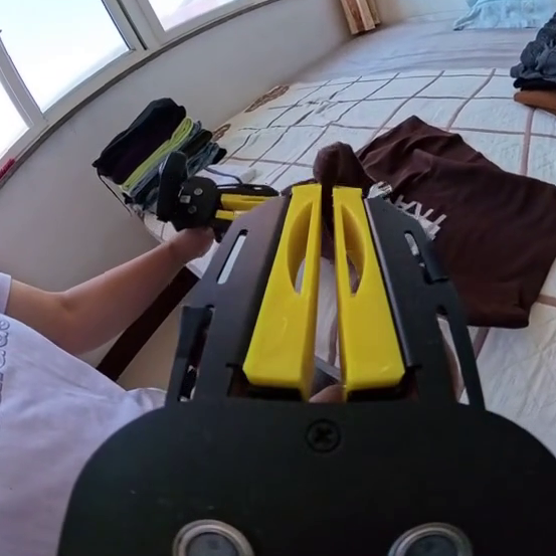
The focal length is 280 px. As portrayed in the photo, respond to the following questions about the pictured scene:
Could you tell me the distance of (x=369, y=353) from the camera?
0.215ft

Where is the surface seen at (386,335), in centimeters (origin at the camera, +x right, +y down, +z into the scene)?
(2.7, 1.5, 6.7)

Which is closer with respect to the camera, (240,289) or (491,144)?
(240,289)

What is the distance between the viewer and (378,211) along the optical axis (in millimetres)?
95

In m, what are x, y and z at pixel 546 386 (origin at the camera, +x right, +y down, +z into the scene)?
(0.238, 0.117, 0.176)

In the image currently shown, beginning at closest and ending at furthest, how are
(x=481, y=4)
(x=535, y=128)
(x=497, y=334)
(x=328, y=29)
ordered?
(x=497, y=334)
(x=535, y=128)
(x=481, y=4)
(x=328, y=29)

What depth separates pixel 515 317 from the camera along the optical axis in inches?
8.27

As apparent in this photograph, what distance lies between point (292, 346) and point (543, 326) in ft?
0.941

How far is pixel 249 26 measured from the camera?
3.432 feet

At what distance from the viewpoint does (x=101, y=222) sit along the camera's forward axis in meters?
1.085

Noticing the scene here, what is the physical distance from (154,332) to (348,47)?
1.919m

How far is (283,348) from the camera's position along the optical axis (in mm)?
70

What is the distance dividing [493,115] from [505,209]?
302 mm

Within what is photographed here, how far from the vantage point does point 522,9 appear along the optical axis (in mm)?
540

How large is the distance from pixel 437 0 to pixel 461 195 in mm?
1829

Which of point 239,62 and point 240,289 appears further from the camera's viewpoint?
point 239,62

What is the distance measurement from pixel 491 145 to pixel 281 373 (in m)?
0.524

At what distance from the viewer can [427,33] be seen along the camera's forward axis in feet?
2.987

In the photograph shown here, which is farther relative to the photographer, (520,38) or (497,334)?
(520,38)

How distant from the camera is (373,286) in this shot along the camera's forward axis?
0.077 meters

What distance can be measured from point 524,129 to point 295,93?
3.046ft

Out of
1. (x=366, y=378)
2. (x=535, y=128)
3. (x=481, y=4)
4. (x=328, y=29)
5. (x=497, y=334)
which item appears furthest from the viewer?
(x=328, y=29)

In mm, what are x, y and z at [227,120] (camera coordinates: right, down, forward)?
(-263, -726, 1196)
